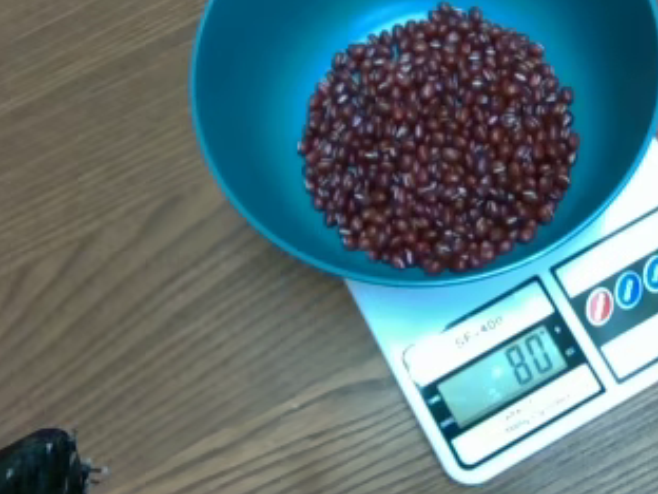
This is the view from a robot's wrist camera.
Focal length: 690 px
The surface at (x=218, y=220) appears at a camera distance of 34.8 cm.
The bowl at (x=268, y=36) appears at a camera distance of 28.6 cm.
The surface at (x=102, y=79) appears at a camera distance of 38.8 cm.
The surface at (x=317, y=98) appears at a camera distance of 30.3 cm.
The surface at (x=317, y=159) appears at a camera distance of 29.5 cm.
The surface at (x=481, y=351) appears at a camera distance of 28.4 cm.
